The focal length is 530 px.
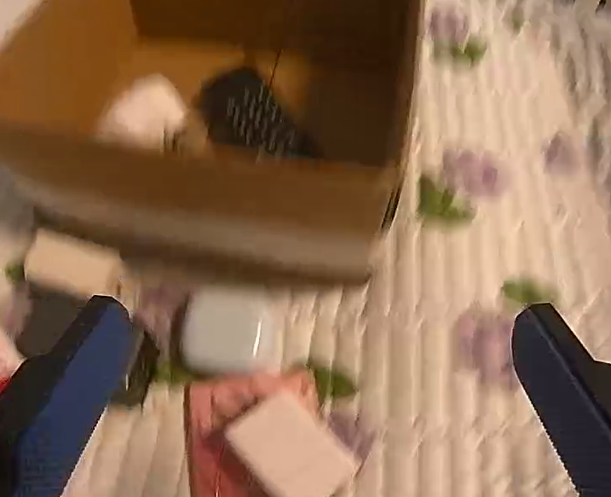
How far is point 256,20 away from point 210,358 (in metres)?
0.235

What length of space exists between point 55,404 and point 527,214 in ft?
0.944

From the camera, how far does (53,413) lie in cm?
7.7

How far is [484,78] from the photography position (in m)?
0.371

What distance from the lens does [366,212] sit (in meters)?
0.217

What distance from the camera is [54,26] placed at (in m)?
0.271

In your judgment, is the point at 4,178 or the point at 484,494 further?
the point at 4,178

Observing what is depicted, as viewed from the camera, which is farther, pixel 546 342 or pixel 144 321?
pixel 144 321

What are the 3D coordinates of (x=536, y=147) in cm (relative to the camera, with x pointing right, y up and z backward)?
(15.9, 6.5, -33.3)

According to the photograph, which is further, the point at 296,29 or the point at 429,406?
the point at 296,29

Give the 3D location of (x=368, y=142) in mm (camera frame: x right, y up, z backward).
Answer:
(41, 68, -334)

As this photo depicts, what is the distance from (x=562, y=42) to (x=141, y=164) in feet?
1.253

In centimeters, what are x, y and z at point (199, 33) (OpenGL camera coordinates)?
(-8.1, 16.0, -36.8)

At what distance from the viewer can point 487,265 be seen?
0.933 ft

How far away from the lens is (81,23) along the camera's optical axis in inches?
11.69

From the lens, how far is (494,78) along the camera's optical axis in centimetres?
37.1

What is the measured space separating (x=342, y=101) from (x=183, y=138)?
112mm

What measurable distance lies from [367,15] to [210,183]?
0.622 feet

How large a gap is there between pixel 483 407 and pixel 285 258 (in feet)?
0.406

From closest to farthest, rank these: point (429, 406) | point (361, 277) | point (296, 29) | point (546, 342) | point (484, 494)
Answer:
point (546, 342), point (484, 494), point (429, 406), point (361, 277), point (296, 29)

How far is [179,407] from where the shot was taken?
264 mm

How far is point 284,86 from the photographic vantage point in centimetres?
36.0

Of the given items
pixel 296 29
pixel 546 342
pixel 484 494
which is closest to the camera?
pixel 546 342
